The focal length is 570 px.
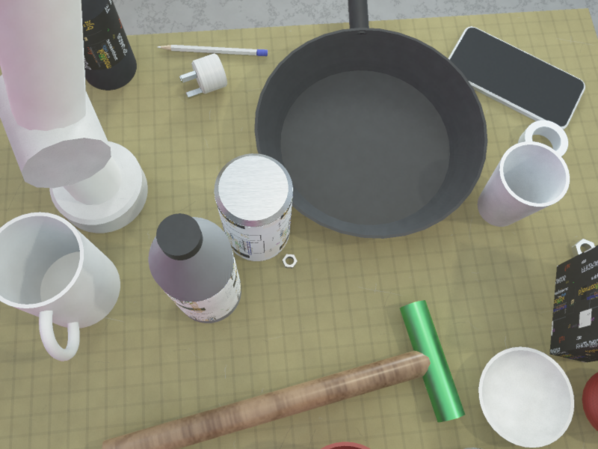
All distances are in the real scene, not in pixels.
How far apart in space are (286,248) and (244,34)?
0.865ft

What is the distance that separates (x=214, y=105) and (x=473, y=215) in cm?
30.6

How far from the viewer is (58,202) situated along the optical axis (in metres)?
0.56

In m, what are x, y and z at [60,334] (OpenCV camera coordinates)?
(-0.231, 0.106, 0.550)

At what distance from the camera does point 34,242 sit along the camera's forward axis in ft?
1.68

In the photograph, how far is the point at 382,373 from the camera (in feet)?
1.73

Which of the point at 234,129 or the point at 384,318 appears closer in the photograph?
the point at 384,318

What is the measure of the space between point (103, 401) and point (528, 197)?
46.5 centimetres

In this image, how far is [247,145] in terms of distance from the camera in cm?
62.0

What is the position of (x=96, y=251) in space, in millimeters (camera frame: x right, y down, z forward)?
(-180, 24, 506)

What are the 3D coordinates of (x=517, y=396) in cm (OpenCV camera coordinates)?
(21.0, 16.4, 54.6)

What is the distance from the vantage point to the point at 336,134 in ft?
2.05

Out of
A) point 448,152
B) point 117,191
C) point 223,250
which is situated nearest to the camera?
point 223,250

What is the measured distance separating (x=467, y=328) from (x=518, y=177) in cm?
16.4

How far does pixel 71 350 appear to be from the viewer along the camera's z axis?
0.50 metres

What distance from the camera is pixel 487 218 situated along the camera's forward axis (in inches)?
23.42

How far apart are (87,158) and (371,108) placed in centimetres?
31.9

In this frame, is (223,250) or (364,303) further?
(364,303)

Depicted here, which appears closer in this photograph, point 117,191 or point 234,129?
point 117,191

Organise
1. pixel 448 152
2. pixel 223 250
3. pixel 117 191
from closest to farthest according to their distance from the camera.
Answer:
pixel 223 250, pixel 117 191, pixel 448 152

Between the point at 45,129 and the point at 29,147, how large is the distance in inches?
0.70

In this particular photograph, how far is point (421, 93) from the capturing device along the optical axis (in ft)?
2.12

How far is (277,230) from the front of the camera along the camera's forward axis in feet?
1.65
